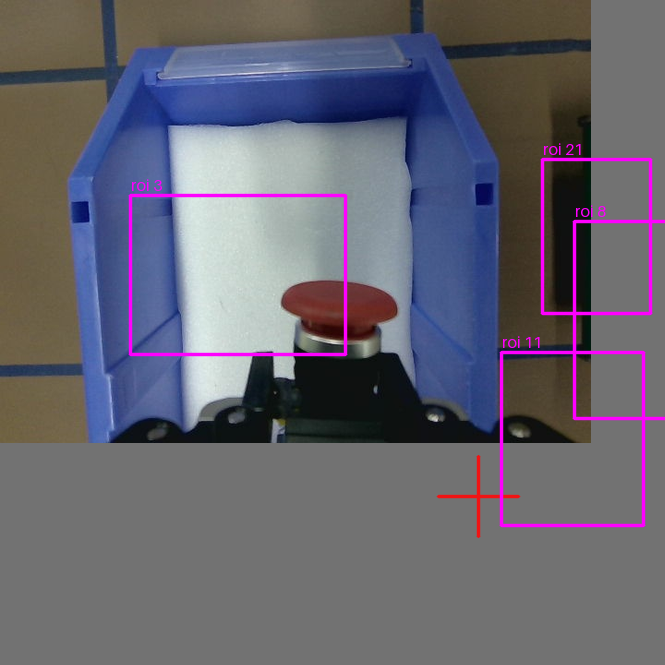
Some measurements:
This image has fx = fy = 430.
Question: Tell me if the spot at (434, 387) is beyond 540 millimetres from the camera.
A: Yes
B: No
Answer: B: No

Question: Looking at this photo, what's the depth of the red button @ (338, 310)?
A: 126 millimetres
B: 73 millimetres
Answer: A: 126 millimetres

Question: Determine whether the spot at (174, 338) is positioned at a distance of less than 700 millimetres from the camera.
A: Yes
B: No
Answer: A: Yes

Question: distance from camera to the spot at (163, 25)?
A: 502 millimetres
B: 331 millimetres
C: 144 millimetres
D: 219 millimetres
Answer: B: 331 millimetres

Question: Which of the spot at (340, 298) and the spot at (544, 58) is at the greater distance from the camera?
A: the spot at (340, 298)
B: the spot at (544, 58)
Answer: B: the spot at (544, 58)

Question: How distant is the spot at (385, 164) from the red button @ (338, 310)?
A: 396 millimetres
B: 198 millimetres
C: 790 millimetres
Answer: B: 198 millimetres

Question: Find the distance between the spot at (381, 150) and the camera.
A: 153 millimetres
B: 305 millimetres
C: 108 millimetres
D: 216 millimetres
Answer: B: 305 millimetres

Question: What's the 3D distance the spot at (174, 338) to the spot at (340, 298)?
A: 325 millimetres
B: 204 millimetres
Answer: B: 204 millimetres

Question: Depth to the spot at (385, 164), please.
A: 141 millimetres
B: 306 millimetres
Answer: B: 306 millimetres

